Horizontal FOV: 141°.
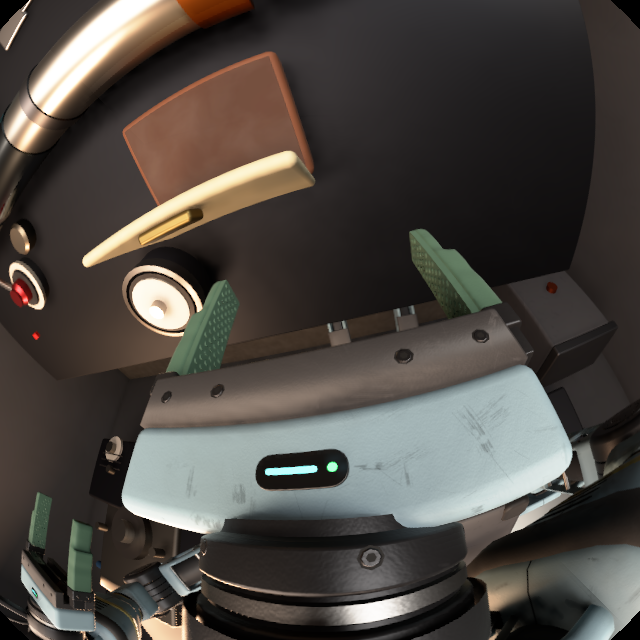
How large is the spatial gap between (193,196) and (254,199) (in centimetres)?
9.2

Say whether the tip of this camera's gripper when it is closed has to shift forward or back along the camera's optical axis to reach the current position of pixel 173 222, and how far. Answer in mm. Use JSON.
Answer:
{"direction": "back", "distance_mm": 23}

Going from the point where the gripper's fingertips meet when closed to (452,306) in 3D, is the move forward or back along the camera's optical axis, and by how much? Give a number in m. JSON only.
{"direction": "back", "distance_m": 0.052}

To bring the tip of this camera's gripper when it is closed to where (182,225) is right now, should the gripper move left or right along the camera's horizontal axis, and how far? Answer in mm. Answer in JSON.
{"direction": "left", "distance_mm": 78}

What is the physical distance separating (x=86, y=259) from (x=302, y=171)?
0.168 meters

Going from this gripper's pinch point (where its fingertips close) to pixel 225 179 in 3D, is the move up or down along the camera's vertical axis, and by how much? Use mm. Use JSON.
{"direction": "up", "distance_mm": 41}

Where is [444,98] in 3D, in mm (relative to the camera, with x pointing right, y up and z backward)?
(143, 255, -199)

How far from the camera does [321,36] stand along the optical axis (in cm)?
15.4

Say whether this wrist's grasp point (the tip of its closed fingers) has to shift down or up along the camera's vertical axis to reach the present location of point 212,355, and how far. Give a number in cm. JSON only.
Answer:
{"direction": "down", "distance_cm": 4.8}

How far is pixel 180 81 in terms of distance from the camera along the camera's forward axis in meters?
0.172

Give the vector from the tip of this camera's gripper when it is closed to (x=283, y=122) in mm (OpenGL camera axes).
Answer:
(-33, 151, -41)

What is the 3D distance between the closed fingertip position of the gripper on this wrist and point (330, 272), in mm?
228

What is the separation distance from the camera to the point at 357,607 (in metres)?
0.020

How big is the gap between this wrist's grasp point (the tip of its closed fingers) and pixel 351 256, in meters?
0.219

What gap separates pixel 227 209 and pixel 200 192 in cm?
9.4

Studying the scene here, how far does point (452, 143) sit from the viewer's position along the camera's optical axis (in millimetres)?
238

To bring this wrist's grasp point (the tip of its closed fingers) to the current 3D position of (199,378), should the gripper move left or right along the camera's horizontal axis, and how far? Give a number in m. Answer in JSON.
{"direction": "left", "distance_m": 0.036}

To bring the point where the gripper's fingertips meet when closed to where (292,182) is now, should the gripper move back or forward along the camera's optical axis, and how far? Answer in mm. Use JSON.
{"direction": "forward", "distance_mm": 19}

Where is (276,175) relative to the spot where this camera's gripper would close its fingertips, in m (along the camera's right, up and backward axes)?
(-0.022, 0.047, 0.026)

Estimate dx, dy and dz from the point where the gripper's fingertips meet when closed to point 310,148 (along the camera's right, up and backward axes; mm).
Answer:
(-10, 163, -101)
